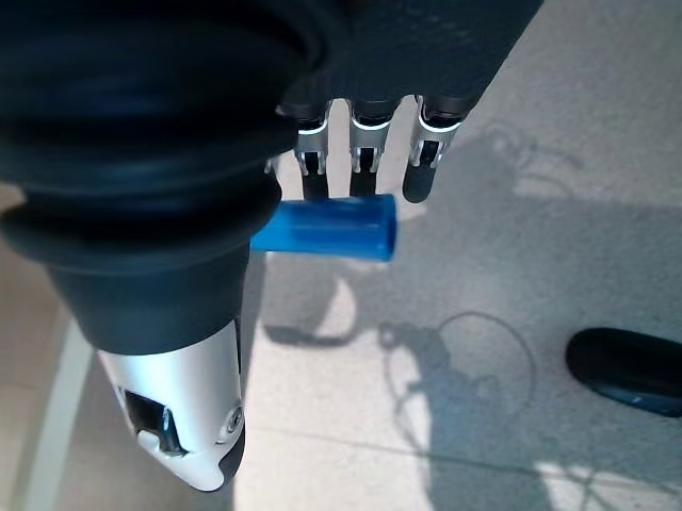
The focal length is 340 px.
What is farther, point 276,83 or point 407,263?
point 407,263

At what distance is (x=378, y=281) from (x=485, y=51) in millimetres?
419

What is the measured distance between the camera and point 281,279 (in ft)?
1.828

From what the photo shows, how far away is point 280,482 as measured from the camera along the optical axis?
0.482 m

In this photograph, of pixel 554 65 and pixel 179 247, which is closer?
pixel 179 247

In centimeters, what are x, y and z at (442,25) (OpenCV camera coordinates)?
(2.5, -5.3, 7.3)

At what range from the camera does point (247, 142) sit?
62mm

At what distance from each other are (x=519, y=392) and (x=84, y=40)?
1.561 feet

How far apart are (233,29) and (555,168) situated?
504mm

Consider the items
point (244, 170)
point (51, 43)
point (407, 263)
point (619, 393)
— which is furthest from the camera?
point (407, 263)

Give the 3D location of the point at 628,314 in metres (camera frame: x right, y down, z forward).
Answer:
(0.341, 0.049, 0.380)

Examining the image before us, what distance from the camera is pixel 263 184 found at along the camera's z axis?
78mm

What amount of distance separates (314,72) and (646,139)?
1.716 feet

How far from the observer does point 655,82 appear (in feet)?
1.342

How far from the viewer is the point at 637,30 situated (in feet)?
1.396

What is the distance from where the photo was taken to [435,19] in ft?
0.234

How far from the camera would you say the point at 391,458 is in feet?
1.430

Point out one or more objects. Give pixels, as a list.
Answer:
- blue grip [331,229]
